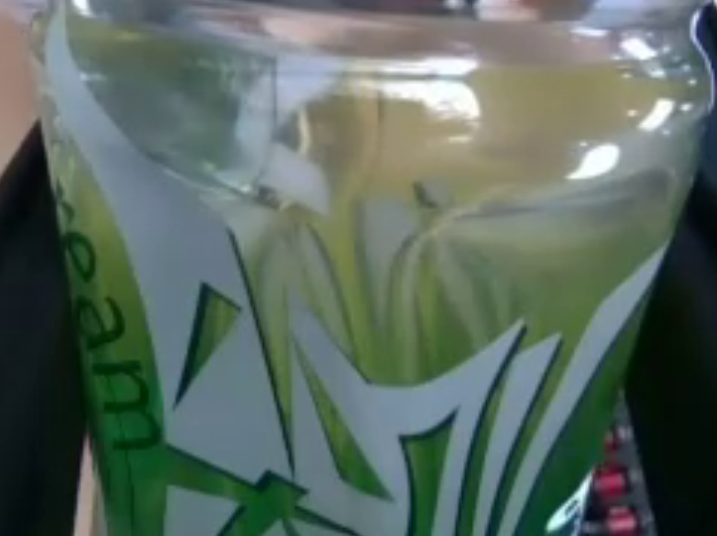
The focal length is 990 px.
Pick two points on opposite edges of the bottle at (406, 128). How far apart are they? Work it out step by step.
Actual span ≈ 5.9 cm
Opposite edges: (46, 128), (700, 128)
Span in the image = 700 − 46 = 654 px
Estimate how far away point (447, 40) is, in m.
0.079
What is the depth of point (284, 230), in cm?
8.0
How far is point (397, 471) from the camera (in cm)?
8.8
